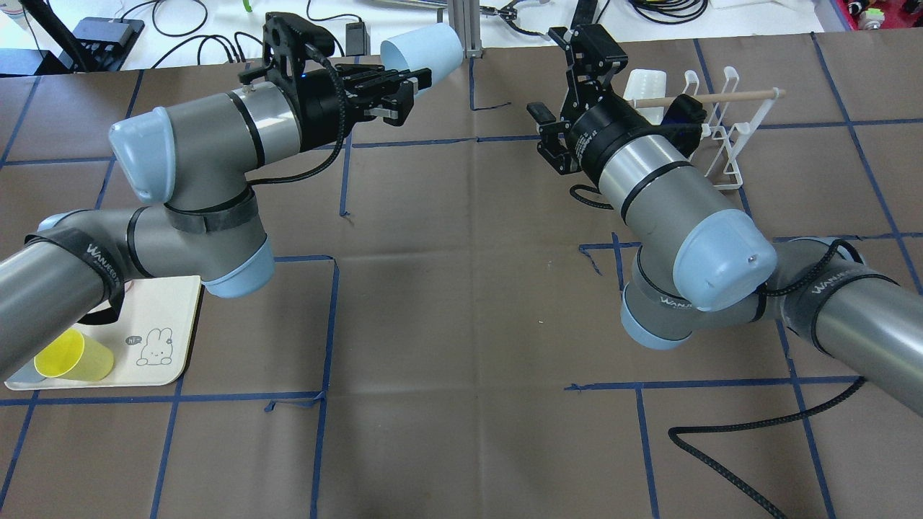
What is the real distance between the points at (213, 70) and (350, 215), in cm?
50.4
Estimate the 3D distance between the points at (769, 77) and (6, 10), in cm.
182.1
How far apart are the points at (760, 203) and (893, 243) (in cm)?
21.7
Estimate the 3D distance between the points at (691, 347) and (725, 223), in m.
0.474
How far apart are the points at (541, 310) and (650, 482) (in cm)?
29.5
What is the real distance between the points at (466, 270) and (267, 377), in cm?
36.7
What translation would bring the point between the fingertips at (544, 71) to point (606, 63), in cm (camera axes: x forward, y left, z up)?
-10.9, -4.0, -3.4
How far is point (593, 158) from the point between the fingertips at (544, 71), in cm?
16.3
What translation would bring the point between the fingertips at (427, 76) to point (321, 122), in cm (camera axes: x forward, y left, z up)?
-10.4, 9.9, -8.4
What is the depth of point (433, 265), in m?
0.875
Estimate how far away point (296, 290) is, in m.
0.872
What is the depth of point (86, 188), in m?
0.992
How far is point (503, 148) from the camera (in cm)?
97.2
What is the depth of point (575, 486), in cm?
72.1
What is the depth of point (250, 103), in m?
0.465
